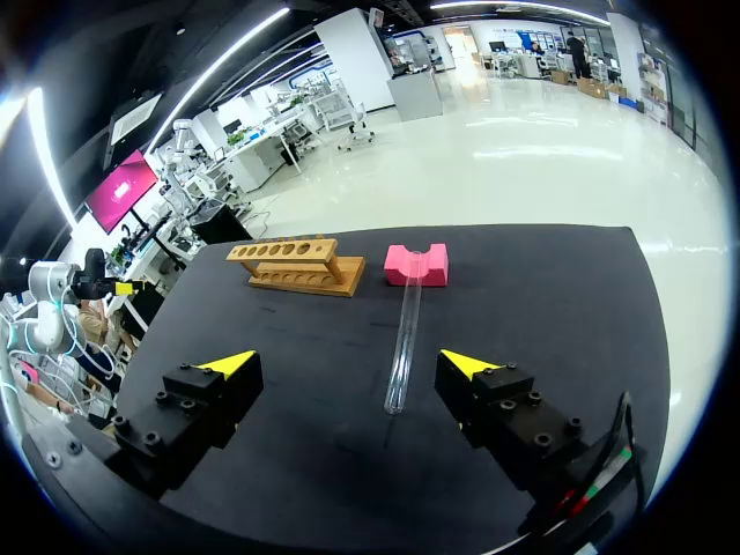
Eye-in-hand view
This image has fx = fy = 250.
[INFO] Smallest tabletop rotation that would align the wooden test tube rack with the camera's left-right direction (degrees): 16 deg
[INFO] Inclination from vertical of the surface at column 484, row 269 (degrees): 90 deg
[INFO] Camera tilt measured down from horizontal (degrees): 46 deg
